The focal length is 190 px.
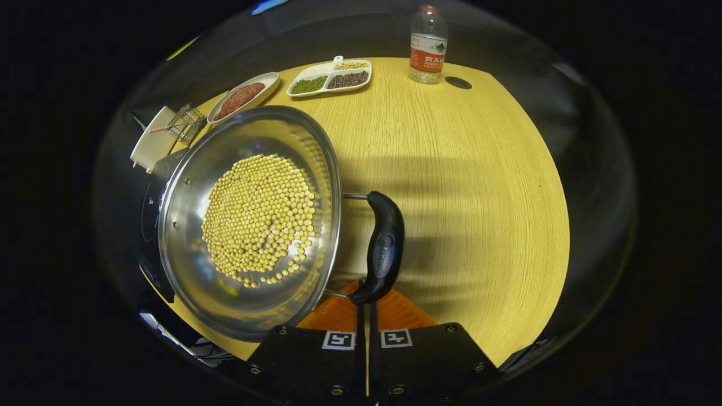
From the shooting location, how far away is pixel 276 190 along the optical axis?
0.635 ft

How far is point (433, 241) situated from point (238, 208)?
0.234m

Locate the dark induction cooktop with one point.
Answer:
(148,221)

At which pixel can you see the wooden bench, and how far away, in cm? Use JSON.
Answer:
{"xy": [462, 185], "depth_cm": 17.5}

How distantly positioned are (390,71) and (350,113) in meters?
0.187

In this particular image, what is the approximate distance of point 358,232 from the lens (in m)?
0.175

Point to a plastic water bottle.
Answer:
(427, 45)

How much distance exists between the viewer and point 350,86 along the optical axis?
0.238 metres

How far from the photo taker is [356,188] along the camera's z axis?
18.9 centimetres

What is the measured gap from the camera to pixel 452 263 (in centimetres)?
15.1

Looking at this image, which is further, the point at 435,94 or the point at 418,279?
the point at 435,94

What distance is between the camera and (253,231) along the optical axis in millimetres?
182

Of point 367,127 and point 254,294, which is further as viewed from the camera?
point 367,127

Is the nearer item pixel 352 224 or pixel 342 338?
pixel 342 338

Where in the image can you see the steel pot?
(186, 248)

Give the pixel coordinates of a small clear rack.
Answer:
(186,123)

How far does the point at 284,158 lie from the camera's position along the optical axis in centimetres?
20.2

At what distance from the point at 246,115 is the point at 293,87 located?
0.556 feet

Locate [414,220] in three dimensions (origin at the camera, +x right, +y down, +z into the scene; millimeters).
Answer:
(51, 14, 170)

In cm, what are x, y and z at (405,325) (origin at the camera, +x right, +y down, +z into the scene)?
(2.4, 7.3, 7.7)

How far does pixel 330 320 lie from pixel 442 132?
0.833 ft

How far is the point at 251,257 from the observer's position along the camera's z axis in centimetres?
17.1
